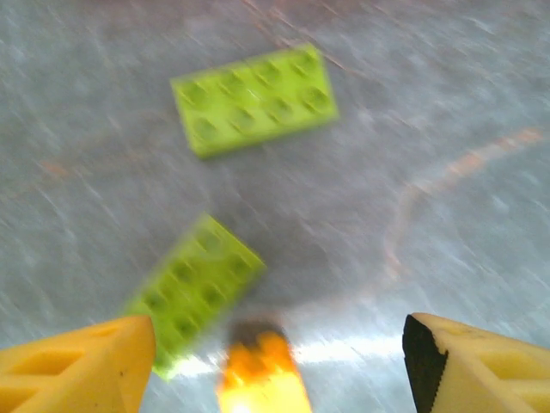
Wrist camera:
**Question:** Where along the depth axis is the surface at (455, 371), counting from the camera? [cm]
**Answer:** 6.6

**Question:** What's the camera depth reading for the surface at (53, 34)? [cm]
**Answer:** 15.7

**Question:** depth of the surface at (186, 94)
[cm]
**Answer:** 14.1

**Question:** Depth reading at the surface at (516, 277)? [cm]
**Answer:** 16.7

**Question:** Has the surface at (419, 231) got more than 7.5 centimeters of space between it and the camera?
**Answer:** yes

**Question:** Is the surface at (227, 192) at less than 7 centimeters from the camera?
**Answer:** no

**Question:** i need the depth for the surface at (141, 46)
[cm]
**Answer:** 15.9

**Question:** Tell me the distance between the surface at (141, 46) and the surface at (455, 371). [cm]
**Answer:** 17.4

